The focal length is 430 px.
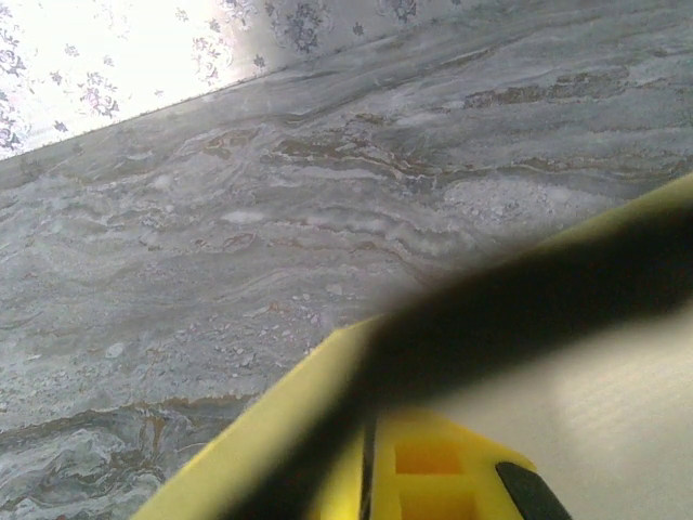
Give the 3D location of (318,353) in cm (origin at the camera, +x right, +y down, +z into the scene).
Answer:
(-1.5, 4.4, 19.9)

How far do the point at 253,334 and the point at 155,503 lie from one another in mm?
83

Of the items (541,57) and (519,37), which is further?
(519,37)

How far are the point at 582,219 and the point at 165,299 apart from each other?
239 millimetres

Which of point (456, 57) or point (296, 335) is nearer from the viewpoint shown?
point (296, 335)

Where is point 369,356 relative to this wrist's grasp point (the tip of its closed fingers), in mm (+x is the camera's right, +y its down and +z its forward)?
(7, 7, 95)

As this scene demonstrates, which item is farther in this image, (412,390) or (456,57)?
(456,57)

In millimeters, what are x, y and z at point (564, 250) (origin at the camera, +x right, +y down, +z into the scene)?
(102, -5, 203)

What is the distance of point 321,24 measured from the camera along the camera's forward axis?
0.462 meters

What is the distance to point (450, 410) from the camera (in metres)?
0.160

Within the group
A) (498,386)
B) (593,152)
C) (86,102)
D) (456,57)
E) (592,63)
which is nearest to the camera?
(498,386)

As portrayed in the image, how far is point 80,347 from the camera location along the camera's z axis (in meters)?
0.240

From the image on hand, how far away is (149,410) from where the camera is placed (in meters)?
0.200

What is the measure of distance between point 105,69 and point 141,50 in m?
0.044

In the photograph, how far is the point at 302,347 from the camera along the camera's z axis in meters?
0.206

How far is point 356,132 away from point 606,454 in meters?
0.272

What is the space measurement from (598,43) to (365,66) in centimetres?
21.0

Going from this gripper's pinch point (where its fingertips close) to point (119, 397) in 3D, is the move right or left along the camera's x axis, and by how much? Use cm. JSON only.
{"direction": "left", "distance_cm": 11.7}

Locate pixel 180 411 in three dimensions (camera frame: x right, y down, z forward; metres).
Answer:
(-0.080, 0.070, 0.196)

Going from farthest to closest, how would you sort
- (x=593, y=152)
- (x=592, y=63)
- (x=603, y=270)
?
(x=592, y=63) > (x=593, y=152) > (x=603, y=270)

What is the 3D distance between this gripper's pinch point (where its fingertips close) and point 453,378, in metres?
0.086

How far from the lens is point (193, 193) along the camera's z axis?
33.2cm

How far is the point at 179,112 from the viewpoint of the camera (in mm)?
458

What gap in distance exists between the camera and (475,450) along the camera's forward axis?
66mm

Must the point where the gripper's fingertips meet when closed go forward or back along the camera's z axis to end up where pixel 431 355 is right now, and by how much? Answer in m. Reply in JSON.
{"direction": "forward", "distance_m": 0.087}

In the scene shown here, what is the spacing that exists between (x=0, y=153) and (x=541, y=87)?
563mm

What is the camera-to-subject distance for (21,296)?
0.287m
